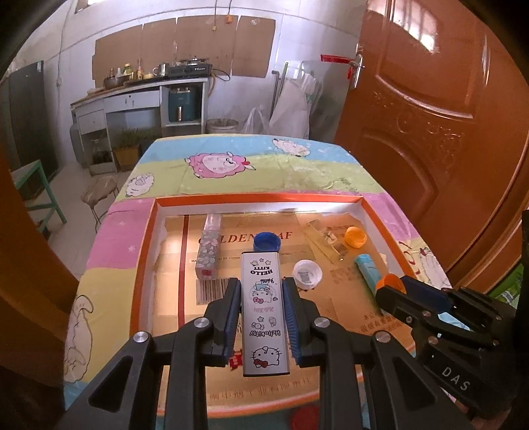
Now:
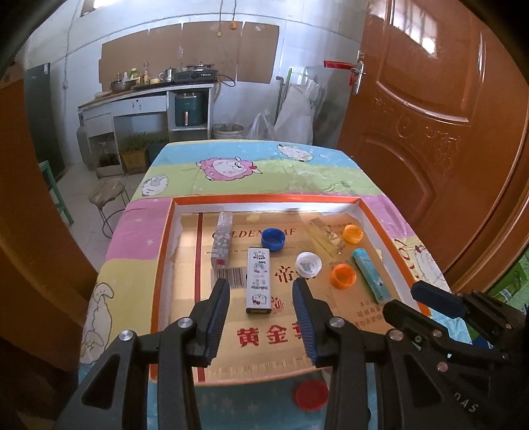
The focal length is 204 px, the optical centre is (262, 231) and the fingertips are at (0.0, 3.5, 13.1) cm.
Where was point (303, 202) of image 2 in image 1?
[300, 202]
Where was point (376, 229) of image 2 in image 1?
[379, 231]
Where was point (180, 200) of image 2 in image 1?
[164, 201]
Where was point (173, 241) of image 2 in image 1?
[156, 248]
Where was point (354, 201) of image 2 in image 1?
[356, 200]
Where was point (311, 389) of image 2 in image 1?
[308, 416]
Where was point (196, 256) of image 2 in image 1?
[180, 265]
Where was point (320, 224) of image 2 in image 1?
[319, 227]
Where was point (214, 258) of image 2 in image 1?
[198, 268]
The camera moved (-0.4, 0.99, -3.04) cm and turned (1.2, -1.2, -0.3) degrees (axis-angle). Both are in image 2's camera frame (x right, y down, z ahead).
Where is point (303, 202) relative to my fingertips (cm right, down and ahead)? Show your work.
In image 1: (300, 202)
Lens distortion: small
With the camera's turn undone = (300, 202) rotated by (-1.2, 1.2, 0.3) degrees = (304, 206)
Shift in y = 206 − 202 = 4 px, too small to triangulate
Depth ≈ 30.5 cm
Right of the camera = (x − centre x) × depth / focal length = (303 − 262) × 30.5 / 204 = 6.1 cm
Down from the camera = (y − centre y) × depth / focal length = (202 − 231) × 30.5 / 204 = -4.3 cm
Offset = (right, down, depth) − fingertips = (6.1, -4.3, 30.5) − (0.0, 3.5, 13.1) = (6.1, -7.8, 17.4) cm
Between the fingers? no
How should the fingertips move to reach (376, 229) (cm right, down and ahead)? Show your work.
In image 1: (379, 231)
Lens distortion: too large to triangulate
Depth ≈ 28.0 cm
Right of the camera ≈ 17.5 cm
Down from the camera ≈ -0.3 cm
Offset = (right, down, depth) − fingertips = (17.5, -0.3, 28.0) − (0.0, 3.5, 13.1) = (17.5, -3.8, 14.9) cm
Between the fingers? no
